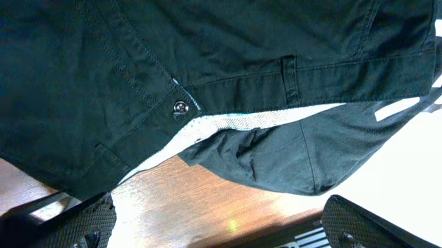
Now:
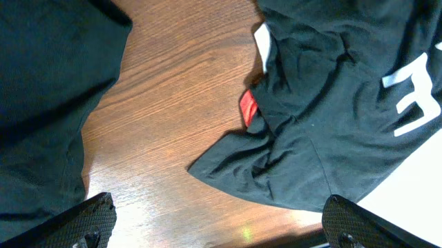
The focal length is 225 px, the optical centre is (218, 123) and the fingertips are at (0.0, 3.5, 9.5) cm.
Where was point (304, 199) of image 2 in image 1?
[286, 180]
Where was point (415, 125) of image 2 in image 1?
[396, 110]
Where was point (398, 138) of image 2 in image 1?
[379, 121]
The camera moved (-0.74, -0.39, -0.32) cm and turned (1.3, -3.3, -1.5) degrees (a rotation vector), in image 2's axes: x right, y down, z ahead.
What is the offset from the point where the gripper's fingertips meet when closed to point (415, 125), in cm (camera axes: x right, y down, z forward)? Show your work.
Match in image 1: (396, 110)
Lens distortion: small
Without the rotation = (396, 110) rotated by (-1.3, 3.3, 1.5) degrees = (418, 120)
Disparity in y = 120 - 125 = -5 px, too small to triangulate
Depth by eye: about 24.5 cm
Right of the camera: about 21.7 cm
Down from the camera: about 0.3 cm
From the fingertips = (right, down, depth) - fingertips = (21.7, 0.3, 24.5) - (0.0, 3.5, 9.5) = (21.7, -3.2, 15.0) cm
If I closed now, would that point be between the fingertips? no
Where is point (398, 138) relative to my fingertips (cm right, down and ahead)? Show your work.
Match in image 1: (379, 121)
Lens distortion: small
Without the rotation = (379, 121) rotated by (-1.3, 3.3, 1.5) degrees = (399, 131)
Disparity in y = 131 - 138 = -7 px, too small to triangulate
Depth by eye: about 25.6 cm
Right of the camera: about 20.7 cm
Down from the camera: about 1.8 cm
From the fingertips = (right, down, depth) - fingertips = (20.7, 1.8, 25.6) - (0.0, 3.5, 9.5) = (20.7, -1.7, 16.1) cm
If I closed now, would that point be between the fingertips? no
